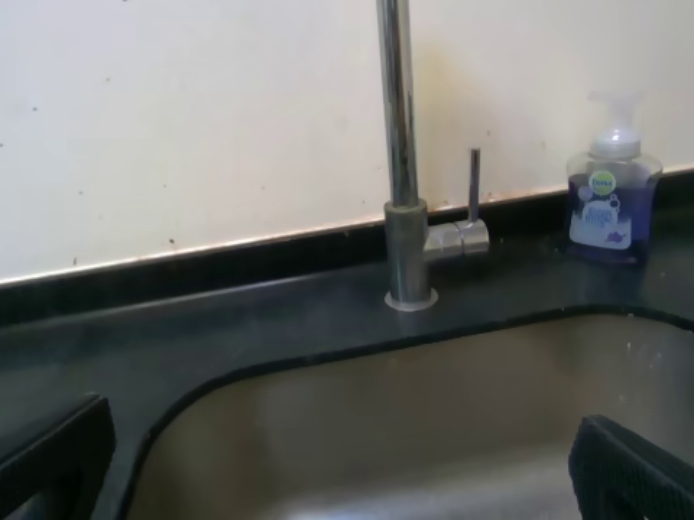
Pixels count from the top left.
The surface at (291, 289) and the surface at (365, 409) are 0.148 metres apart.
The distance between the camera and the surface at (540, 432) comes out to 0.468 metres.
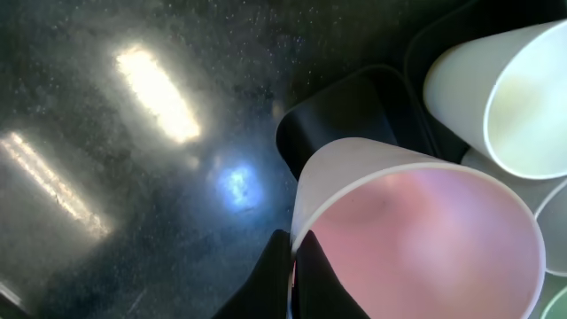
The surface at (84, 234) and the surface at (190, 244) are 0.088 metres apart.
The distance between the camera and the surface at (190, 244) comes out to 0.250 metres.
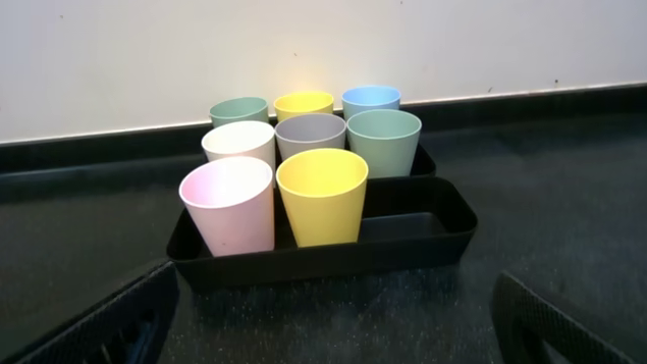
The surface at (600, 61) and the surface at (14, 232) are 0.817 metres apart.
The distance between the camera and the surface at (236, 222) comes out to 0.246 metres.
